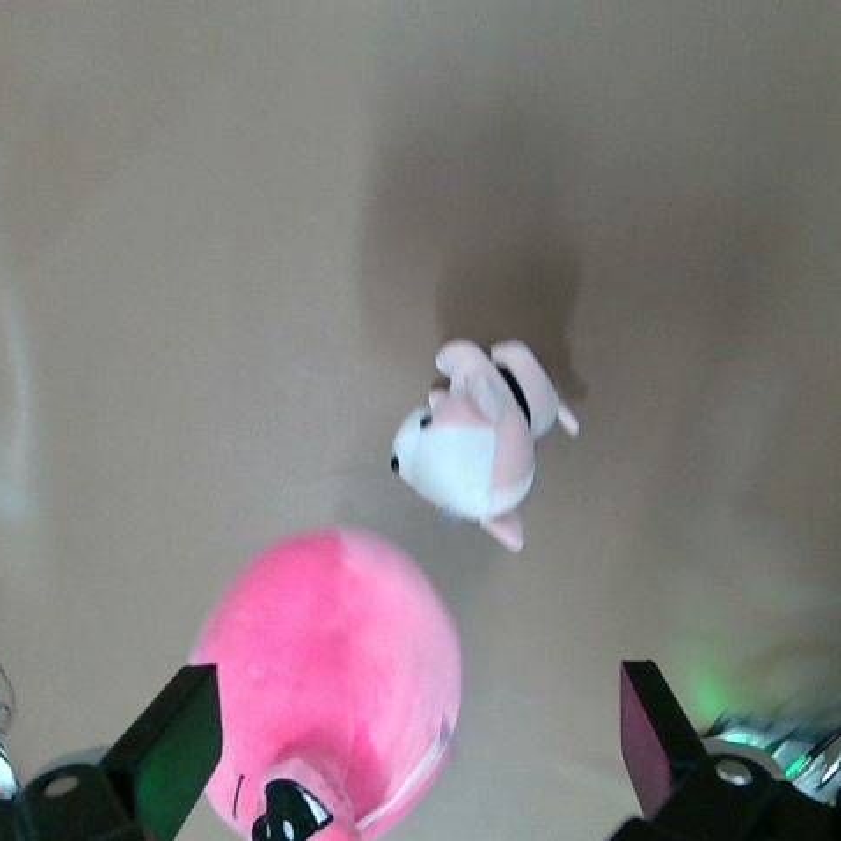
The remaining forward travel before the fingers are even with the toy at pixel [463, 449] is 36 centimeters.
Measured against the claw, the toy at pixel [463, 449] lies right.
